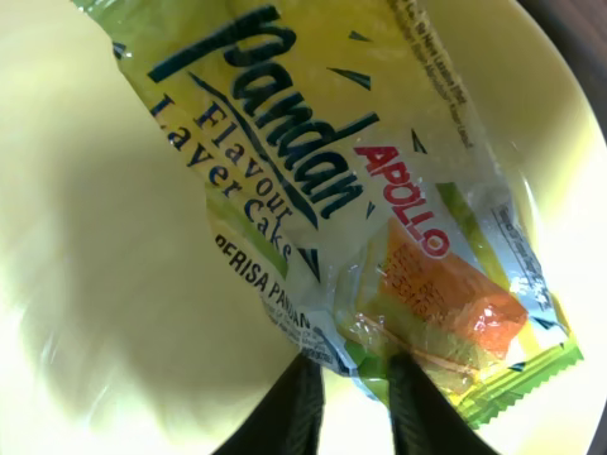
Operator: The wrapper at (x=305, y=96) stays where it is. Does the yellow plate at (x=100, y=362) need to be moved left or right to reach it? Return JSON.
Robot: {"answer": "right"}
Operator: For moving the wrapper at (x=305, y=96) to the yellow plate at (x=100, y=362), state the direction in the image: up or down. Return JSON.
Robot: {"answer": "down"}
